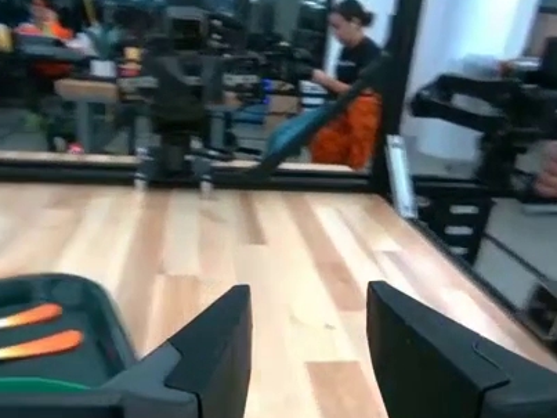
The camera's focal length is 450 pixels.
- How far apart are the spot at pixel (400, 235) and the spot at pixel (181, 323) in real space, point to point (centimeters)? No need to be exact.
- 36 centimeters
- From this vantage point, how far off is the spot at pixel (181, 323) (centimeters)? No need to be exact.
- 40 centimeters
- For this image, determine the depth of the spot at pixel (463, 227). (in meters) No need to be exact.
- 0.85 meters
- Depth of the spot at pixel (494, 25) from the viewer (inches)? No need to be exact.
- 142 inches
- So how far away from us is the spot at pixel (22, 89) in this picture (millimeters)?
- 3833 millimeters
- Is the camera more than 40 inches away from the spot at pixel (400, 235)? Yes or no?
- no
